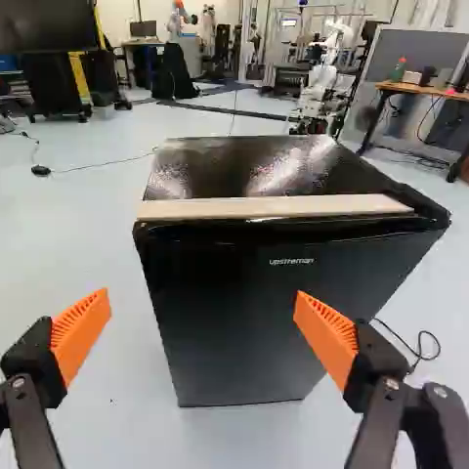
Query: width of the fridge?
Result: About 466 mm.
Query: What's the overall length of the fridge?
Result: I'd guess 857 mm.
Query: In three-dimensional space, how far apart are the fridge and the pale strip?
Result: I'd say 188 mm.
